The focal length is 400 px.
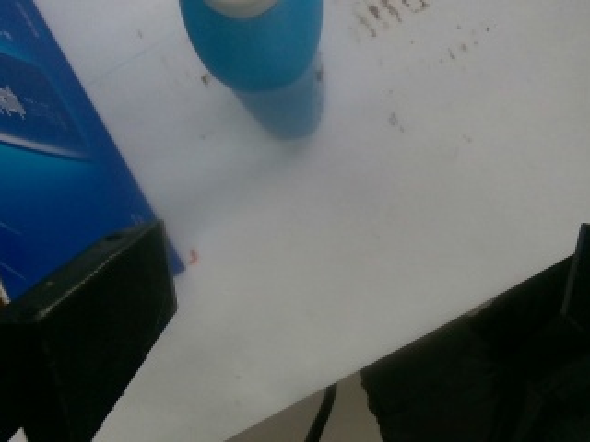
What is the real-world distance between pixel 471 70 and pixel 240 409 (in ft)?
1.064

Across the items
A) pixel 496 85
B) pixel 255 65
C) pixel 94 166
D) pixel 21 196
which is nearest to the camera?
pixel 255 65

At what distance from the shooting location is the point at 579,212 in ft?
0.972

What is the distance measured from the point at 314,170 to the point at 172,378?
20.3cm

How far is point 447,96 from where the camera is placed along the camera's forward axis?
29.5 centimetres

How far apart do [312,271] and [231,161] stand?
0.106 meters

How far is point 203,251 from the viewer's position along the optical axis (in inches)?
12.57

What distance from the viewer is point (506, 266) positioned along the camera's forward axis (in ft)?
0.999

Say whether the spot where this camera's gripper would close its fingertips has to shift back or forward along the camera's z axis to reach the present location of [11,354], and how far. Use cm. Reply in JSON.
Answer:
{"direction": "back", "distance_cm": 5.3}

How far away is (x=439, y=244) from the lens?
30.6 centimetres

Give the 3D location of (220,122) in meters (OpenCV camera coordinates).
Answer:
(-0.056, -0.075, 0.308)

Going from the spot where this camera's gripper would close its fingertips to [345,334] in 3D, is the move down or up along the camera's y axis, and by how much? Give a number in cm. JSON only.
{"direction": "down", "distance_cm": 8.3}

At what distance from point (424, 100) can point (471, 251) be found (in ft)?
0.403

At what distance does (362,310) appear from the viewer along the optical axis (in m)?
0.316

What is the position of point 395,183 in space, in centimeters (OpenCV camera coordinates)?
(7.8, -2.9, 30.4)

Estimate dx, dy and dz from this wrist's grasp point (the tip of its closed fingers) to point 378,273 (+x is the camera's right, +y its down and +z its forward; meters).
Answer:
(0.047, 0.034, 0.200)

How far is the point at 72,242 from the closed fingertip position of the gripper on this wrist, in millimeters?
166

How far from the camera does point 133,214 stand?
0.285m

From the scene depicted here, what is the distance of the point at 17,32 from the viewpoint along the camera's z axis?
263 millimetres

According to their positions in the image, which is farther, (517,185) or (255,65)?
(517,185)

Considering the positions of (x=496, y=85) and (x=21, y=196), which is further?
(x=496, y=85)

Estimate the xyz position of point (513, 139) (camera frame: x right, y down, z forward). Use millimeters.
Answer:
(168, -63, 294)

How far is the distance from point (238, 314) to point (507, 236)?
0.222 m

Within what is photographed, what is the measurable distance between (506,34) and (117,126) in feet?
0.990

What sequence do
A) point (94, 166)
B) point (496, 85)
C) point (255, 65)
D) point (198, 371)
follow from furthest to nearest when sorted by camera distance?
1. point (198, 371)
2. point (496, 85)
3. point (94, 166)
4. point (255, 65)

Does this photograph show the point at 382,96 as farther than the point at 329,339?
No

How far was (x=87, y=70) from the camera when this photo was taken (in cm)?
31.1
